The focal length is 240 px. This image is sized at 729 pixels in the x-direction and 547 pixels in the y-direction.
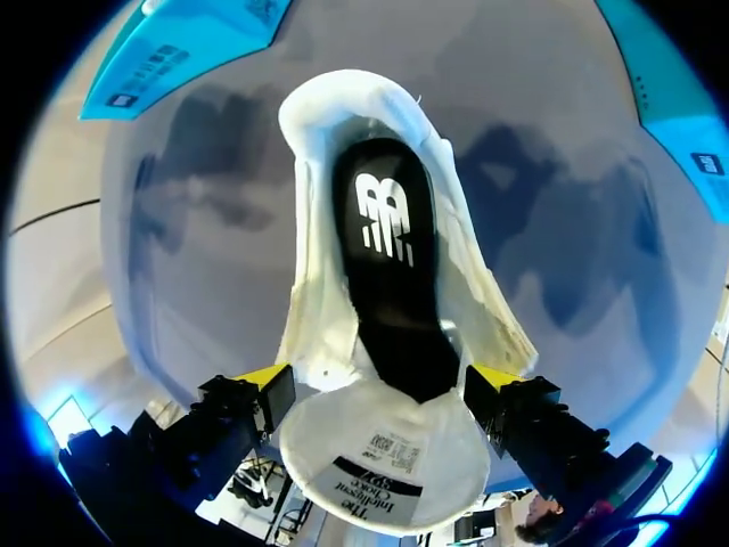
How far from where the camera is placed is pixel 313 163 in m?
0.090

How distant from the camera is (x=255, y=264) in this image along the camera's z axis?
0.685 feet

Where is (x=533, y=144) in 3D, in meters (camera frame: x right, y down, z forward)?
(0.122, -0.108, 0.140)

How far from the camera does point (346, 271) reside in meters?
0.155

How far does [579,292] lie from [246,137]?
1.132ft

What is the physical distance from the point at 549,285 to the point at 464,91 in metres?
0.176

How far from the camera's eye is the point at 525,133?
0.138m

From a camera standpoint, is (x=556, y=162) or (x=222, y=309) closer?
(x=556, y=162)

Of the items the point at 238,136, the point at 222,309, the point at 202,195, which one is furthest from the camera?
the point at 222,309

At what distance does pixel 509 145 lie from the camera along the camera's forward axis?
5.69 inches

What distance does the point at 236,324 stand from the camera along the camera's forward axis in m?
0.238

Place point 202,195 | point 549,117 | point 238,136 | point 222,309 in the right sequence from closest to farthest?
1. point 549,117
2. point 238,136
3. point 202,195
4. point 222,309

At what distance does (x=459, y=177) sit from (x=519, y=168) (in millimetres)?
52

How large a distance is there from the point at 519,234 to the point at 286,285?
20.7 centimetres

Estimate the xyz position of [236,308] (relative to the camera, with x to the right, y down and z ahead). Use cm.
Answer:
(-15.9, 3.1, 23.0)

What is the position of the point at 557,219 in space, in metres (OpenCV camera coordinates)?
(0.147, -0.050, 0.155)

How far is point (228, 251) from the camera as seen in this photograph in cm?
20.9

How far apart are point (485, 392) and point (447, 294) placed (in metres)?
0.072

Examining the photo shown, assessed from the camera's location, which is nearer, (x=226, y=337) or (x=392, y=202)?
(x=392, y=202)

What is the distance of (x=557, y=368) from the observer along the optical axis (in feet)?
0.641

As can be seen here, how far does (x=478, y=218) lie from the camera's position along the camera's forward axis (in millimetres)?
167

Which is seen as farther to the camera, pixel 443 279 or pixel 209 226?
pixel 209 226

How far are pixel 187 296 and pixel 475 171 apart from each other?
0.354 m
